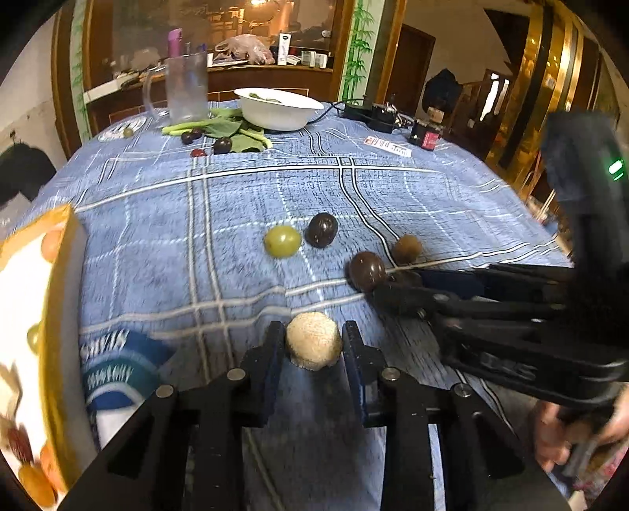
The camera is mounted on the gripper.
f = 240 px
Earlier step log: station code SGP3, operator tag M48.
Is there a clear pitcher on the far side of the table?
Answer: Yes, there is.
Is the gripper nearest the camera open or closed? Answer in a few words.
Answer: Open, at least partly.
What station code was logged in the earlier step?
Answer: The station code logged was SGP3.
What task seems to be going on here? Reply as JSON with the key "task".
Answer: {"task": "picking up small round items from the table with grippers"}
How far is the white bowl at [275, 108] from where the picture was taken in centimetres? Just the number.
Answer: 29.2
